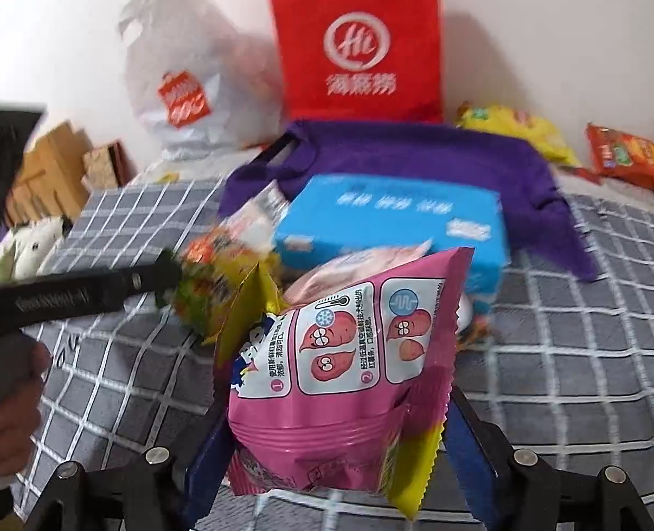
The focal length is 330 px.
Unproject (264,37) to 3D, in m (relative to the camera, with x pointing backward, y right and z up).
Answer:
(-0.504, -0.117, 0.425)

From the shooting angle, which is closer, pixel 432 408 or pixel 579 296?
pixel 432 408

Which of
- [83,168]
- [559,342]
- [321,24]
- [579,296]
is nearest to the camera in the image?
[559,342]

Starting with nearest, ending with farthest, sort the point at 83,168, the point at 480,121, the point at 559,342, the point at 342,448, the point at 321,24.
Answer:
the point at 342,448 → the point at 559,342 → the point at 321,24 → the point at 480,121 → the point at 83,168

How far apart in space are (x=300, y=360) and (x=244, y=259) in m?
0.13

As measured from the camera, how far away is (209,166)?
0.48m

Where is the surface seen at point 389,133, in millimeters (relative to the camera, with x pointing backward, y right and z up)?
(-435, 84, 187)

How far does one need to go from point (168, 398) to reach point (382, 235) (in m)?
0.18

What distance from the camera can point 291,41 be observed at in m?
0.40

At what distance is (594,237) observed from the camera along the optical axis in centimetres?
26.0

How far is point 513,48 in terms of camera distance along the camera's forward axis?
406 mm

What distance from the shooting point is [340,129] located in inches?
17.89

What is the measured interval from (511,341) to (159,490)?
21.8 centimetres

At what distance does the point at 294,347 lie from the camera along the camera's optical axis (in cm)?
8.6

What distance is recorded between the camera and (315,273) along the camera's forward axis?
0.18 metres

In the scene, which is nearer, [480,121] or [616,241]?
[616,241]

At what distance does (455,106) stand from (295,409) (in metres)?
0.58

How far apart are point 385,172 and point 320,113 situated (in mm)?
169

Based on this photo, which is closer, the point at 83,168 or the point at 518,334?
the point at 518,334

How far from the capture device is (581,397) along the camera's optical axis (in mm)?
156

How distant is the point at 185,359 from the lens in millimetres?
216

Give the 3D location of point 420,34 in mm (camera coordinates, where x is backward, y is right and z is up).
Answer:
(-343, 113, 302)

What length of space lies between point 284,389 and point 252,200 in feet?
0.78
